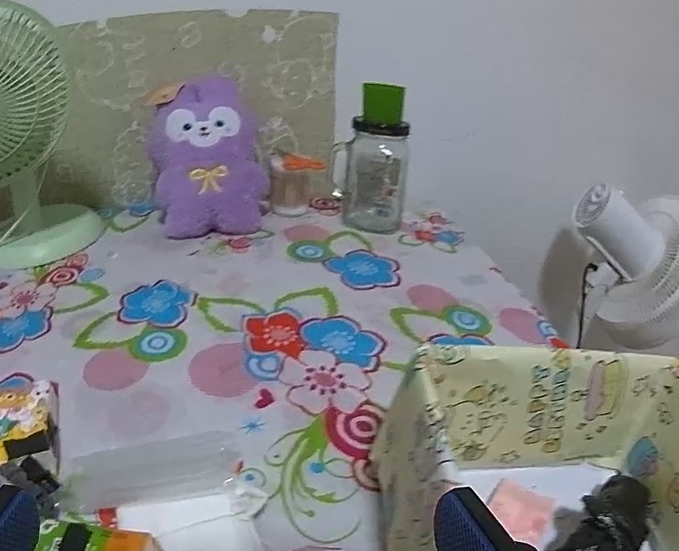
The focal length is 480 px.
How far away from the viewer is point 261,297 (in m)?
0.457

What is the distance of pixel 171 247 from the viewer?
21.42 inches

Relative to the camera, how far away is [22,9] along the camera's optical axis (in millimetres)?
343

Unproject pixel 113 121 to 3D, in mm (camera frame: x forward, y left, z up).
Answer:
(611, 309, 235)

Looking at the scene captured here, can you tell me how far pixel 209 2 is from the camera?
57.1 centimetres

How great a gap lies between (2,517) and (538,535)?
10.26 inches

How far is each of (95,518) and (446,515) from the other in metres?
0.218

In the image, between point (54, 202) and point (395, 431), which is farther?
point (54, 202)

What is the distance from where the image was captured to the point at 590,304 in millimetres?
766

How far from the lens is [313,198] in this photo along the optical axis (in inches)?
28.31

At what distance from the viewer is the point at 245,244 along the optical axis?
56.2 centimetres

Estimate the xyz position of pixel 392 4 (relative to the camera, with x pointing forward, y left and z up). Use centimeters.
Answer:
(62.8, -9.8, 40.3)

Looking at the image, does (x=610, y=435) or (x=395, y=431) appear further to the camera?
(x=610, y=435)

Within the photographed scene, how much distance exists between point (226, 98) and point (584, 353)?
52.7 centimetres

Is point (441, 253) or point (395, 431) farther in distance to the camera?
point (441, 253)

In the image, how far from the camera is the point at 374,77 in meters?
0.676

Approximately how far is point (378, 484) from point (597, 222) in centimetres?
61.6
